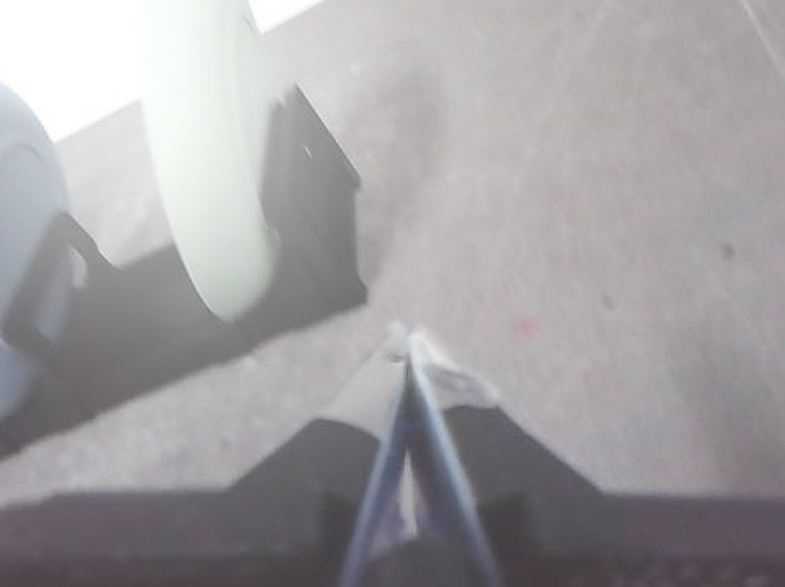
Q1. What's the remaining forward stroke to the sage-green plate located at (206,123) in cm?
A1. ~18.7 cm

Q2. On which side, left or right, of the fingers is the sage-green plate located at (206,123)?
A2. left

